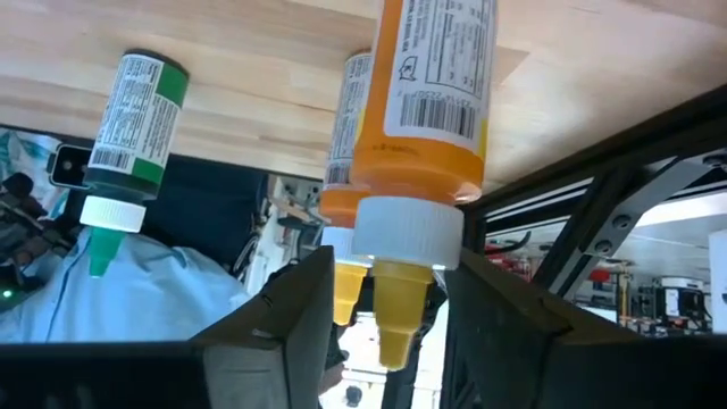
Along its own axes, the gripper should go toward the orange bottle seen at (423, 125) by 0.4 cm right and 4.2 cm up.
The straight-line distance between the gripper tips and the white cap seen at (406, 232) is 2.5 cm.
